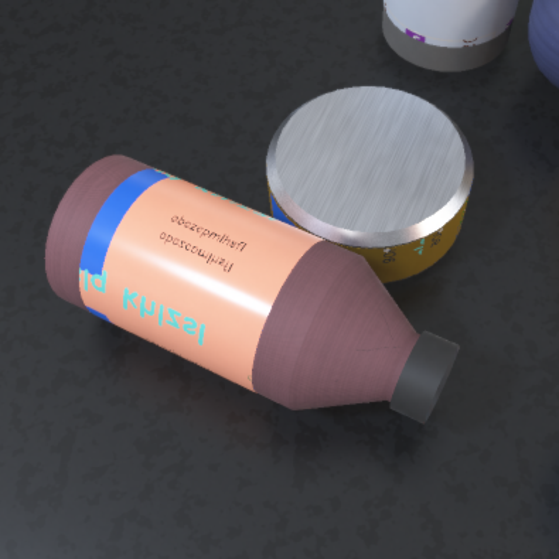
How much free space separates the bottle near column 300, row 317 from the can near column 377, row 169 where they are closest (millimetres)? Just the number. 6
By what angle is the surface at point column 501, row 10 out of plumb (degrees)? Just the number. 1
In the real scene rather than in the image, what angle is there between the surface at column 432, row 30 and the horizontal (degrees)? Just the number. 90
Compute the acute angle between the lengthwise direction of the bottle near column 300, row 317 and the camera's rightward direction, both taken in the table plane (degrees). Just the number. 29
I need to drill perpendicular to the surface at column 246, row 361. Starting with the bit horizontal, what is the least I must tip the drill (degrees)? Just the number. 23
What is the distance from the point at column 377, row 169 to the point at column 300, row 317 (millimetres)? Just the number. 89
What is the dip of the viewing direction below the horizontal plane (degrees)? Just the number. 57
